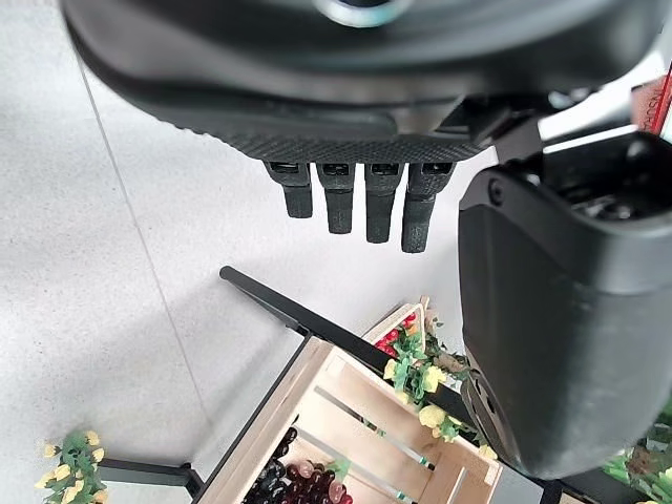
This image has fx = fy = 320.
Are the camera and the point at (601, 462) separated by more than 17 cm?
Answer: Nope
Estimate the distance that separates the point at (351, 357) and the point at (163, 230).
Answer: 41.7 cm
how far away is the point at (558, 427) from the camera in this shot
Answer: 6.3 cm
